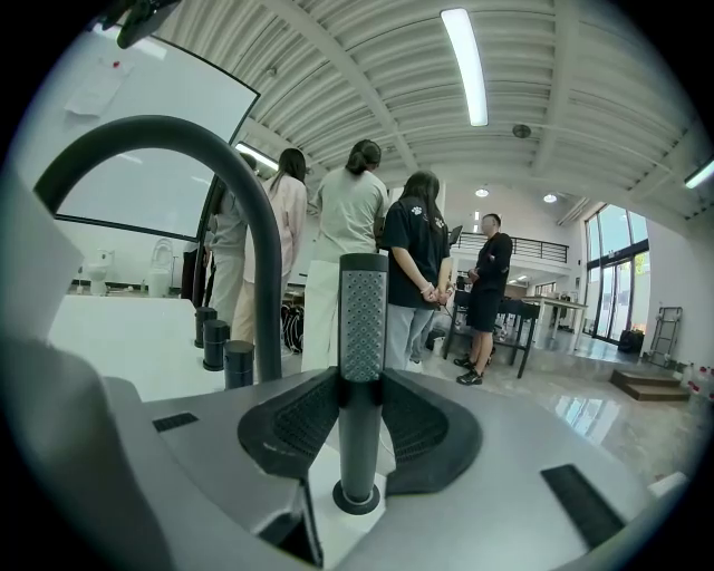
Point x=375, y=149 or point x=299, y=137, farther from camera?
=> Point x=299, y=137.
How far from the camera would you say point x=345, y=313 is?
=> 0.3 feet.
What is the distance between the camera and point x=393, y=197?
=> 9.6 feet.
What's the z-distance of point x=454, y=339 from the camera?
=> 6.5 feet.
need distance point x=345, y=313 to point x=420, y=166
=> 10.4 feet.
